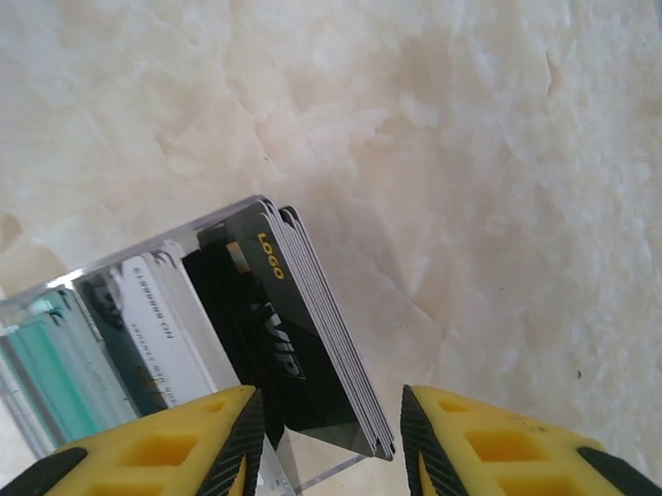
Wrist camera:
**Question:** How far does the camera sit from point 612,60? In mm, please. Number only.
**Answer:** 277

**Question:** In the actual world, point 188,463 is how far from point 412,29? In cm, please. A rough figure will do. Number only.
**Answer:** 24

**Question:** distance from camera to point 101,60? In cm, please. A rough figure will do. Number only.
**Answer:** 17

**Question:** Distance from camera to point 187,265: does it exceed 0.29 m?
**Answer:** No

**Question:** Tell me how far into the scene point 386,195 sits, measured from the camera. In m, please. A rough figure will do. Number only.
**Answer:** 0.22

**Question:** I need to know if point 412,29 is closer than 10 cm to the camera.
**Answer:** No

